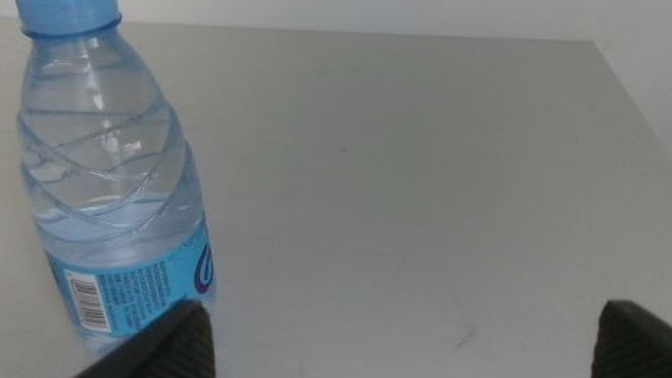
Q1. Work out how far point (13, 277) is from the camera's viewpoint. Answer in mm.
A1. Around 332 millimeters

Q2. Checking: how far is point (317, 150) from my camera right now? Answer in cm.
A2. Around 43.2 centimeters

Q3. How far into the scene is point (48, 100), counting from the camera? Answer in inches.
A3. Around 8.8 inches

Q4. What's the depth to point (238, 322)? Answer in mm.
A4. Around 307 millimeters

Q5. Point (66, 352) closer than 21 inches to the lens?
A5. Yes

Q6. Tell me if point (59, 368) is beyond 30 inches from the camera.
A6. No

